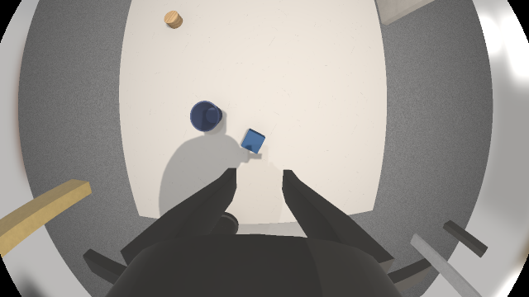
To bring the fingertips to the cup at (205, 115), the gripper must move fourteen centimetres to the left, five centimetres up and thirty centimetres forward.
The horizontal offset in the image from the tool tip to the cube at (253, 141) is two centimetres to the left.
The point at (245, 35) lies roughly forty centimetres from the fingertips.
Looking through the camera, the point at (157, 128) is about forty-three centimetres away.
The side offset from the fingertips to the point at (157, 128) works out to twenty-nine centimetres to the left.
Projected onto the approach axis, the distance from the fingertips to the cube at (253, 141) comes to twenty-seven centimetres.
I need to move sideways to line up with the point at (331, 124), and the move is nineteen centimetres to the right.
